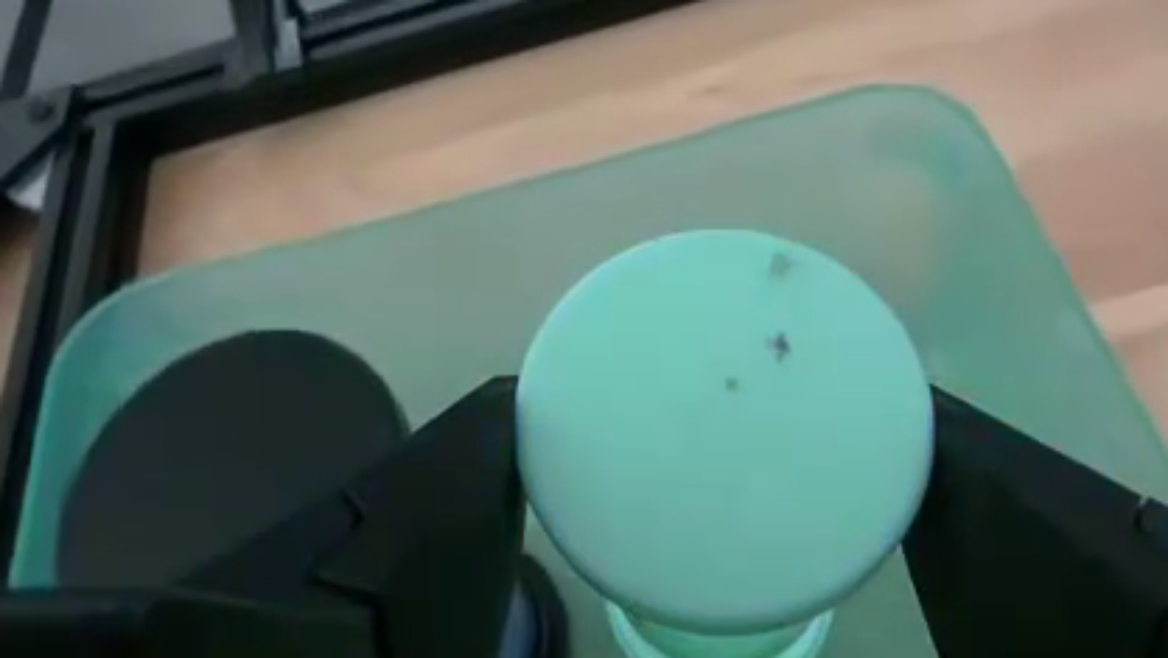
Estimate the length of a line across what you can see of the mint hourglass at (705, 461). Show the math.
Actual size ≈ 4.4 cm
Endpoints: (586, 581), (875, 292)
Size in pixels = √((875 - 586)² + (581 - 292)²) = 409 px
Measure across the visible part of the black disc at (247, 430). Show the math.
Actual size ≈ 4.4 cm
Endpoints: (58, 538), (365, 364)
Size in pixels = √((365 - 58)² + (538 - 364)²) = 353 px
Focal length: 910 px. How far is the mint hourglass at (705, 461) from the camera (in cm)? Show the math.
Depth = focal length × actual size / size in pixels = 910 × 4.4 / 409 = 9.8 cm
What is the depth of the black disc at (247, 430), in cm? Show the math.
Depth = focal length × actual size / size in pixels = 910 × 4.4 / 353 = 11.3 cm
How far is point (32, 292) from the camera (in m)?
0.26
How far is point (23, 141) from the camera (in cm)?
29.1
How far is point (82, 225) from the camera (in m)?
0.27
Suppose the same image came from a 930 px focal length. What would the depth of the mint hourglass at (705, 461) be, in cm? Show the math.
Depth = focal length × actual size / size in pixels = 930 × 4.4 / 409 = 10.0 cm
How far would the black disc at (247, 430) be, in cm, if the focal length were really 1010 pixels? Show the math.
Depth = focal length × actual size / size in pixels = 1010 × 4.4 / 353 = 12.6 cm
